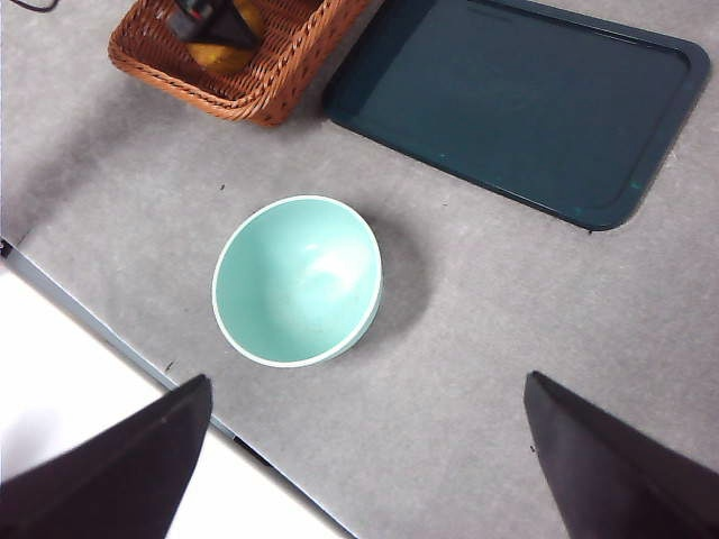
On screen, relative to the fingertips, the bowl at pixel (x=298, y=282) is higher.
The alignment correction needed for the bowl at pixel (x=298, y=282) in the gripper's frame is 6 cm left and 8 cm down.
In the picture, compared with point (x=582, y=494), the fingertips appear higher.
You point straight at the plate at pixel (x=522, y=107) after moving 12 cm right and 5 cm up.
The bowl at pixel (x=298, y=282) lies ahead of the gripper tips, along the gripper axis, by 26 cm.
